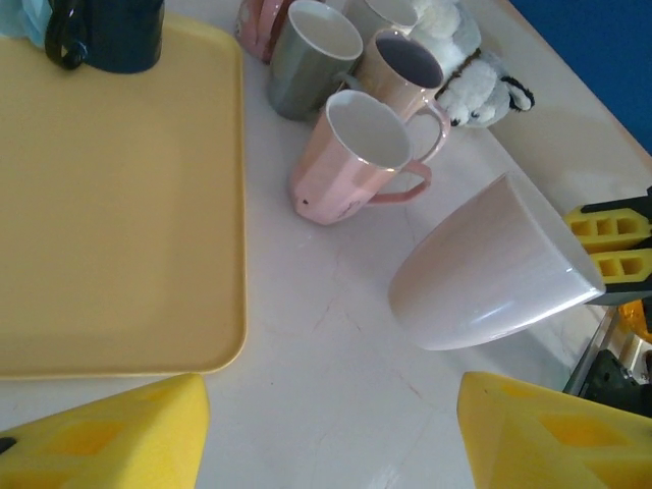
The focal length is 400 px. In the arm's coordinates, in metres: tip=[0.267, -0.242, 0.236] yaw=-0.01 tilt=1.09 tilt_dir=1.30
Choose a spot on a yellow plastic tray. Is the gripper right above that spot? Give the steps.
Yellow plastic tray: at (123, 178)
Going straight down, the gripper lands at: (185, 464)
Gap right in the picture: about -0.091 m
Gap up in the picture: about 0.206 m
Picture right, in the arm's axes = (cos(yaw), sin(yaw)) = (cos(-0.01), sin(-0.01)) = (1.000, -0.010)
Picture up, in the arm's axes = (-sin(yaw), cos(yaw)) = (0.010, 1.000)
Move = gap right * picture right + gap up * picture up = -0.091 * (1.000, -0.010) + 0.206 * (0.010, 1.000) = (-0.089, 0.207) m
New position = tip + move = (0.267, -0.242) + (-0.089, 0.207) = (0.178, -0.035) m
Distance to move = sqrt((-0.089)^2 + 0.207^2) = 0.225 m
Lined up (within 0.02 m)? 0.225 >= 0.02, so no
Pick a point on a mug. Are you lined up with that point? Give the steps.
Mug: at (354, 172)
Going straight down, the gripper lands at: (185, 464)
Gap right in the picture: about 0.076 m
Gap up in the picture: about 0.200 m
Picture right, in the arm's axes = (cos(yaw), sin(yaw)) = (cos(-0.01), sin(-0.01)) = (1.000, -0.010)
Picture up, in the arm's axes = (-sin(yaw), cos(yaw)) = (0.010, 1.000)
Move = gap right * picture right + gap up * picture up = 0.076 * (1.000, -0.010) + 0.200 * (0.010, 1.000) = (0.078, 0.199) m
New position = tip + move = (0.267, -0.242) + (0.078, 0.199) = (0.345, -0.043) m
Distance to move = sqrt(0.078^2 + 0.199^2) = 0.214 m
Lined up (within 0.02 m)? 0.214 >= 0.02, so no
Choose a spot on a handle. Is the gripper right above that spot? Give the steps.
Handle: at (75, 53)
Going straight down, the gripper lands at: (185, 464)
Gap right in the picture: about -0.158 m
Gap up in the picture: about 0.310 m
Picture right, in the arm's axes = (cos(yaw), sin(yaw)) = (cos(-0.01), sin(-0.01)) = (1.000, -0.010)
Picture up, in the arm's axes = (-sin(yaw), cos(yaw)) = (0.010, 1.000)
Move = gap right * picture right + gap up * picture up = -0.158 * (1.000, -0.010) + 0.310 * (0.010, 1.000) = (-0.155, 0.312) m
New position = tip + move = (0.267, -0.242) + (-0.155, 0.312) = (0.112, 0.070) m
Distance to move = sqrt((-0.155)^2 + 0.312^2) = 0.348 m
Lined up (within 0.02 m)? 0.348 >= 0.02, so no
